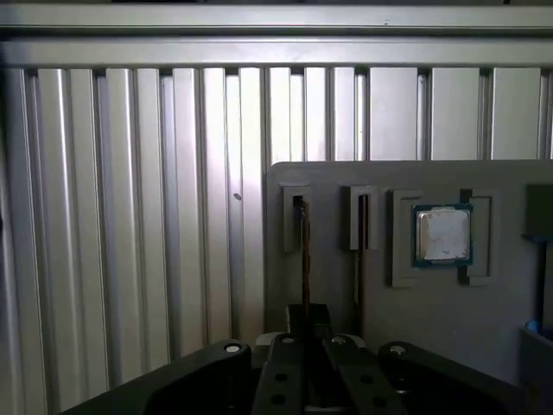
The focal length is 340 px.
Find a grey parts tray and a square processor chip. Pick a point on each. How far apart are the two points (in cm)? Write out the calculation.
Grey parts tray: at (463, 311), depth ≈ 21.3 cm
Square processor chip: at (442, 244), depth ≈ 19.8 cm
Difference in the image plane ≈ 4.8 cm
Depth difference = 21.3 - 19.8 = 1.5 cm
Total distance = sqrt(difference in the image plane^2 + depth difference^2) = sqrt(4.8^2 + 1.5^2) = 5.0 cm
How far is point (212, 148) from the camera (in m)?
0.208
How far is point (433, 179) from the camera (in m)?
0.204
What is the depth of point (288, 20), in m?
0.202
